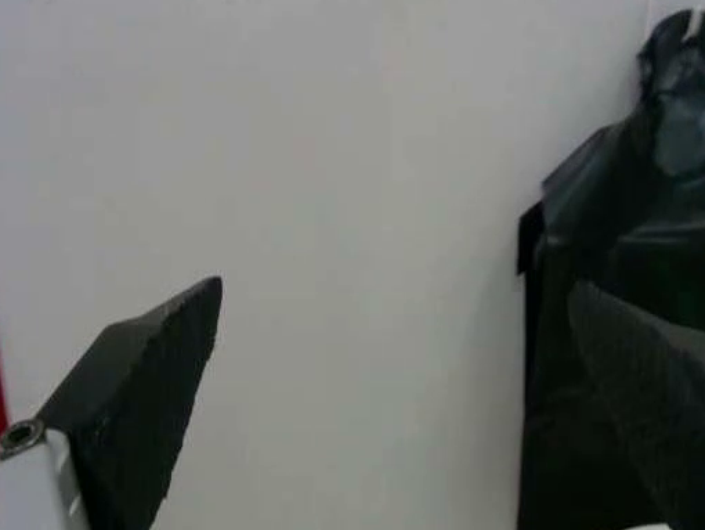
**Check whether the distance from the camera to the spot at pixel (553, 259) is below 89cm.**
yes

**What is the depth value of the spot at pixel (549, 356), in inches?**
around 18.2in

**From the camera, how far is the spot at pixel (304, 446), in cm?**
around 52.8cm

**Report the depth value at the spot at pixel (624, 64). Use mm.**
around 477mm

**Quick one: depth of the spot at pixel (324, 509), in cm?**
around 53.6cm

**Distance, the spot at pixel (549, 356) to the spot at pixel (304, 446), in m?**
around 0.285m

